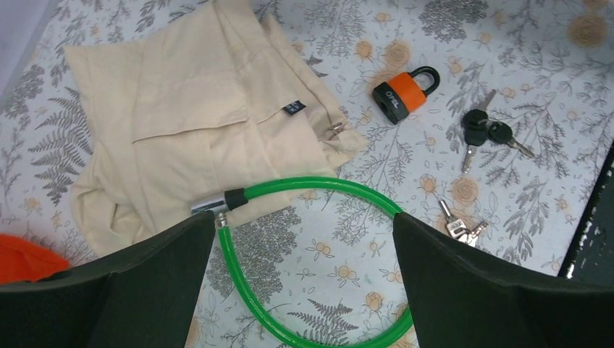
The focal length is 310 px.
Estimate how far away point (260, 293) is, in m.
0.35
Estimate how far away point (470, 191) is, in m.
0.33
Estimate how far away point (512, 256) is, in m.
0.32
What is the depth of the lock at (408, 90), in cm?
33.5
